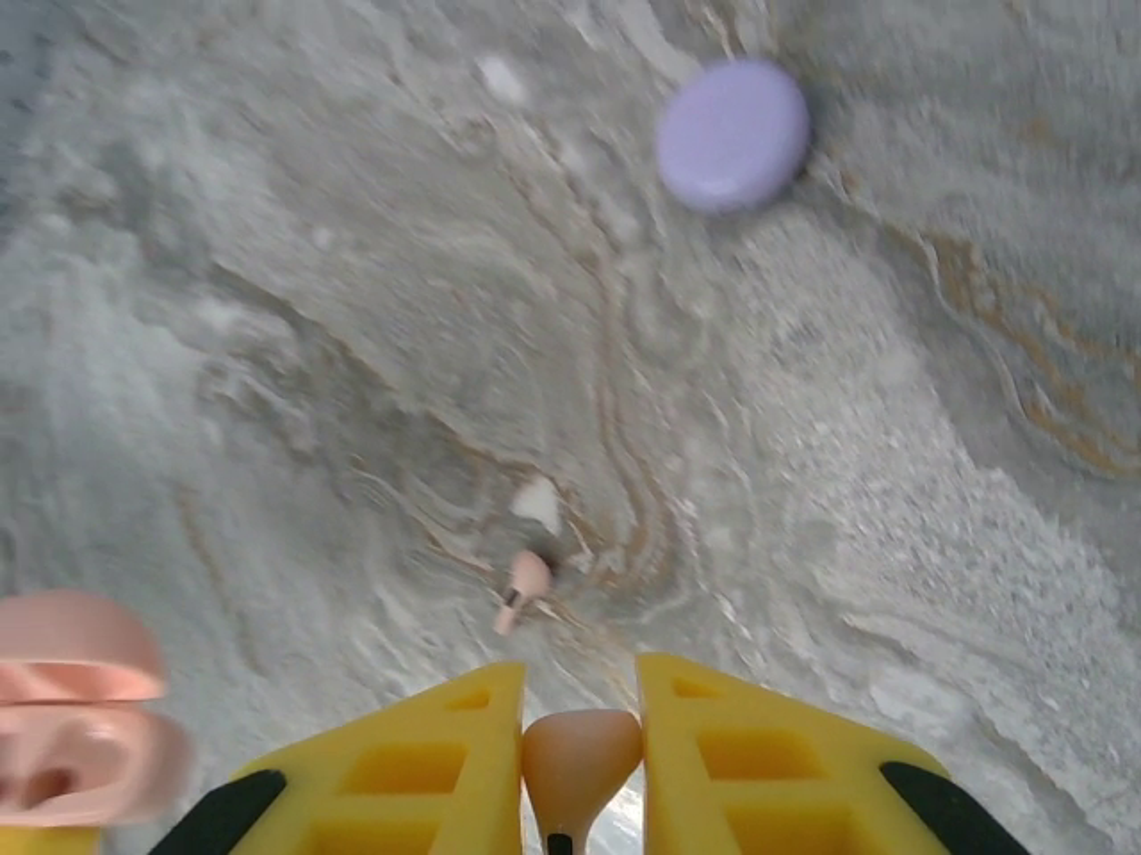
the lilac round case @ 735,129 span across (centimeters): 4.8
